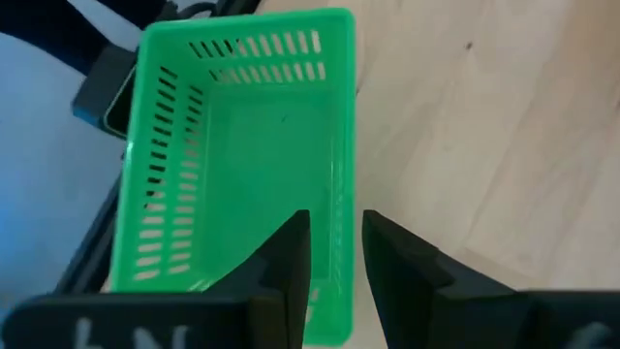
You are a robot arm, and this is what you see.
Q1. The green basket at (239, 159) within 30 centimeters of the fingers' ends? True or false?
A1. true

